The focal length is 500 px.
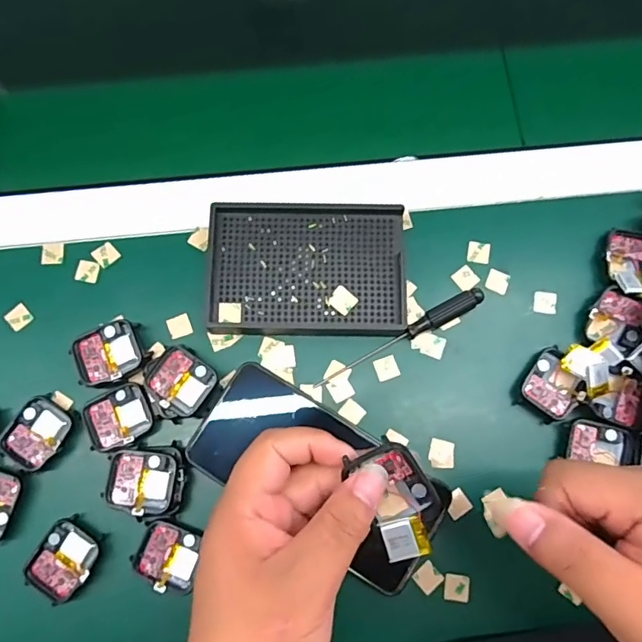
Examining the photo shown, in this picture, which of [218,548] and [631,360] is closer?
[218,548]

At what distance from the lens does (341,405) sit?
0.343m

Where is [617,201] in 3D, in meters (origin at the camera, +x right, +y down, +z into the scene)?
(0.222, -0.089, 0.375)

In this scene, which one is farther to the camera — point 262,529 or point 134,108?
point 134,108

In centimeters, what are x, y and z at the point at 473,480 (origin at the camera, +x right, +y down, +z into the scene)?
(10.3, 10.7, 33.3)

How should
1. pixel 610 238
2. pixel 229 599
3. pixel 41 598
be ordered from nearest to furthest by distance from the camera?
pixel 229 599 < pixel 41 598 < pixel 610 238

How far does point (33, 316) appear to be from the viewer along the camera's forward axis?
36.2 cm

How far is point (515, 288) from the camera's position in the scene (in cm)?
36.1

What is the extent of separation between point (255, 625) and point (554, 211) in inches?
13.25

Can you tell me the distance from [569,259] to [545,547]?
23.1 cm

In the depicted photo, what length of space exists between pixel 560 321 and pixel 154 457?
294 millimetres

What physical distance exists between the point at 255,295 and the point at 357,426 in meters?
0.113

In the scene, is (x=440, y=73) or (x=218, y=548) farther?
(x=440, y=73)

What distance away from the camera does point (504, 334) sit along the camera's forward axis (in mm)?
356

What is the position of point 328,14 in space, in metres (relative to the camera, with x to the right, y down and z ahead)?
(0.014, -0.533, 0.882)

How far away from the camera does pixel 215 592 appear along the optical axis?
21.5 centimetres

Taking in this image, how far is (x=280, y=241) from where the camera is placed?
355 mm

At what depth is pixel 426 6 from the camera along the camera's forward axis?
0.808 metres

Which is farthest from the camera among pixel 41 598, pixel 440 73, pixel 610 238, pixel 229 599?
pixel 440 73

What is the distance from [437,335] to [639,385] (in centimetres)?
13.8

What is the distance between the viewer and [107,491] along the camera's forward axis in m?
0.315

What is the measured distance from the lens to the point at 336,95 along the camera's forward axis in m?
0.481

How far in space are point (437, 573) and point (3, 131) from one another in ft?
1.531
